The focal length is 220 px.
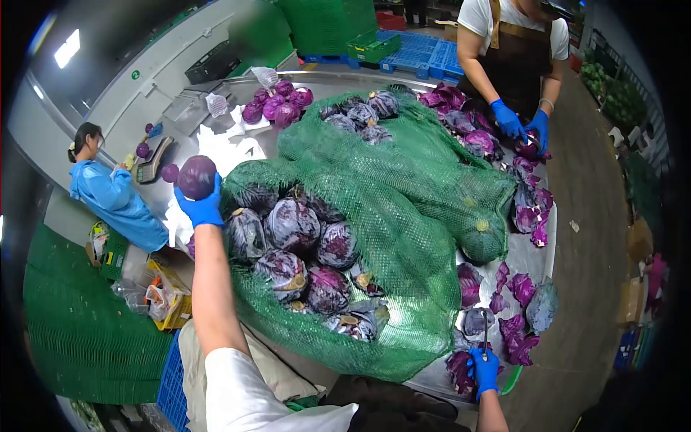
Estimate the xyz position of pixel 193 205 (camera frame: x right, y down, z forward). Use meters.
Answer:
(-0.302, -0.012, 0.395)

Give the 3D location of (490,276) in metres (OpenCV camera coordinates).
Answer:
(0.441, 0.187, 0.509)

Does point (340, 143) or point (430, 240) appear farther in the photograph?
point (340, 143)

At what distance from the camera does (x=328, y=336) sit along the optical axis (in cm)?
38.5

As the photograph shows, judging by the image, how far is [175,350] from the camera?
1177 mm

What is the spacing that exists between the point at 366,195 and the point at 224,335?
0.390 metres

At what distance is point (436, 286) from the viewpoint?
456mm

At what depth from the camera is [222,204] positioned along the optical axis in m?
0.543

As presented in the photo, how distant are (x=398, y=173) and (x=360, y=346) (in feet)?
1.370

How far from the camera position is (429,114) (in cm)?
73.8

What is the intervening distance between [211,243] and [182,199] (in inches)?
5.62

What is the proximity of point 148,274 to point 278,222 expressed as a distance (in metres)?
2.142

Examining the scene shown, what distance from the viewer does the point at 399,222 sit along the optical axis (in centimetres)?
47.4

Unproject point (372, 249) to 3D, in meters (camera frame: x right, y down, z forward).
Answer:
(0.075, 0.084, 0.475)

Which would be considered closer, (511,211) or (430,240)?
(430,240)

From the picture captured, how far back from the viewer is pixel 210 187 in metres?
0.452

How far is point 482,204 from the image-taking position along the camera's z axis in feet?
1.603

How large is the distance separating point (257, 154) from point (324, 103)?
0.362 m

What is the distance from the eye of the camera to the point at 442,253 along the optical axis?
0.457m

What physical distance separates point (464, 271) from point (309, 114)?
2.364 feet
